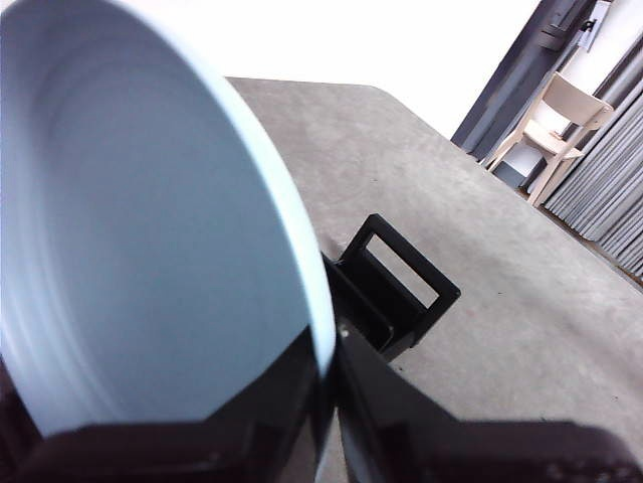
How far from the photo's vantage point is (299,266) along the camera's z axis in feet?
0.341

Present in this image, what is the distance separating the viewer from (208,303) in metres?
0.160

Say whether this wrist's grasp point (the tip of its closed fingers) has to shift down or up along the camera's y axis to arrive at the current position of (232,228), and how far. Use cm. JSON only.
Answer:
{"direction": "up", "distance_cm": 3.1}

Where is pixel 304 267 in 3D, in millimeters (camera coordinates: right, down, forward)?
(-6, 6, 105)

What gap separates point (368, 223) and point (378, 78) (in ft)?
2.274

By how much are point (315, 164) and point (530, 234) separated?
0.422 m

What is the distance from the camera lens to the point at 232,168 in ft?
0.448

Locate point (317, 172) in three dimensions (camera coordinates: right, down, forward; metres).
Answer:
(-0.016, -0.100, 0.653)

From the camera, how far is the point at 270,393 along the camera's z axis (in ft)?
0.291

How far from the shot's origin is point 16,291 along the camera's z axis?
0.201 metres

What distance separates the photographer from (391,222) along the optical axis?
0.636 m

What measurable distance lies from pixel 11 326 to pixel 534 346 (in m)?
0.541

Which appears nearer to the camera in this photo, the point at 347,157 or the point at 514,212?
the point at 347,157

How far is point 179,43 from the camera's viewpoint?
110 mm

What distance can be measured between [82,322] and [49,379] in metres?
0.029

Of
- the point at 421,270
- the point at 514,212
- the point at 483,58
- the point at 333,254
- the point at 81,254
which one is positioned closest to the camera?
the point at 81,254

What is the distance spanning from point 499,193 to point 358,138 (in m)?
0.319

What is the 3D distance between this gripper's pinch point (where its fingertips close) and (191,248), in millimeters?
59

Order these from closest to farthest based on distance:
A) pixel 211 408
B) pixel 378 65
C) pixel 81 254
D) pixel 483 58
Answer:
pixel 211 408 → pixel 81 254 → pixel 378 65 → pixel 483 58

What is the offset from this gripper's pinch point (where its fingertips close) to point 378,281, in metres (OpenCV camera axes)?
(0.051, 0.014, 0.338)

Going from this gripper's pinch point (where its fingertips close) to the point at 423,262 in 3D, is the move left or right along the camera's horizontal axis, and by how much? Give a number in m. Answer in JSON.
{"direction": "right", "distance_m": 0.092}

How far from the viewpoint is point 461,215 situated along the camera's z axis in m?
0.753

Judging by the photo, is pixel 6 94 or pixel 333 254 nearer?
pixel 6 94

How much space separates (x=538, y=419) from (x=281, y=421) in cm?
46.8

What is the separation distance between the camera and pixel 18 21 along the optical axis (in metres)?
0.148

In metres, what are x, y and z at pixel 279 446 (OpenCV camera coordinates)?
(-0.008, 0.032, 0.072)

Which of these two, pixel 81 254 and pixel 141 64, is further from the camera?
pixel 81 254
